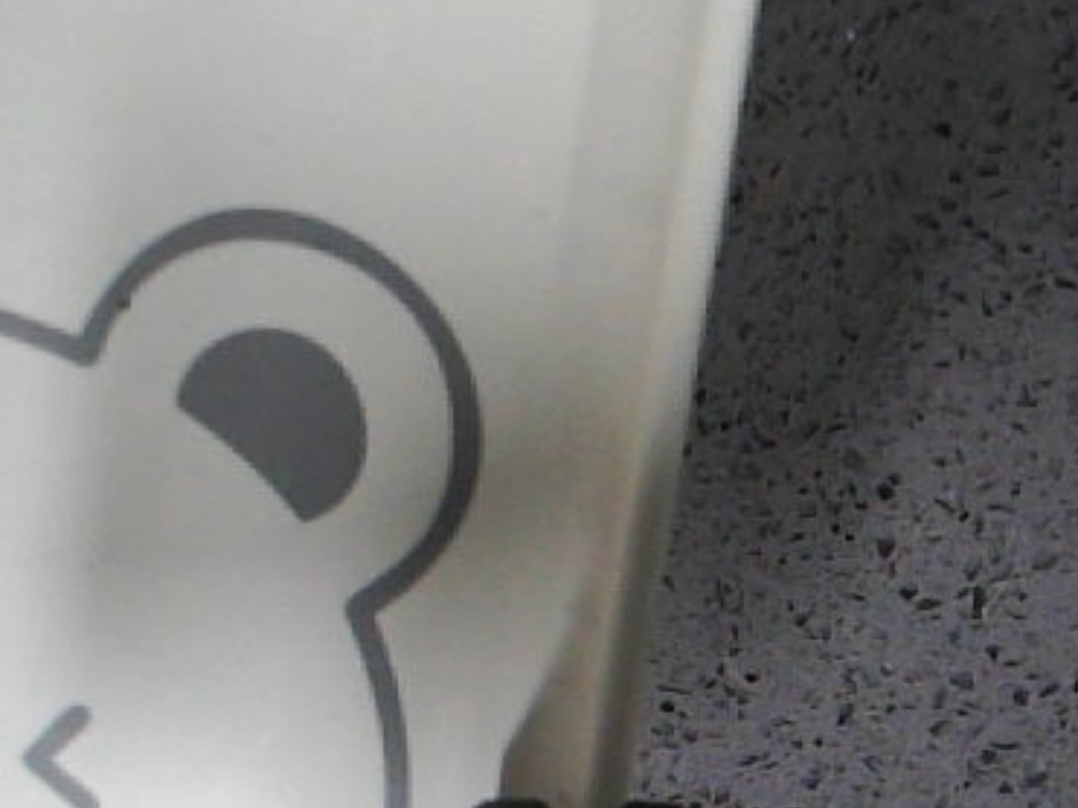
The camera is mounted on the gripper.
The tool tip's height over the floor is 10 centimetres.
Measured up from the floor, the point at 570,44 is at 9 centimetres.
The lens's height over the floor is 22 centimetres.
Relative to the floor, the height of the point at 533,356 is 9 centimetres.
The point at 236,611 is 9 centimetres above the floor.
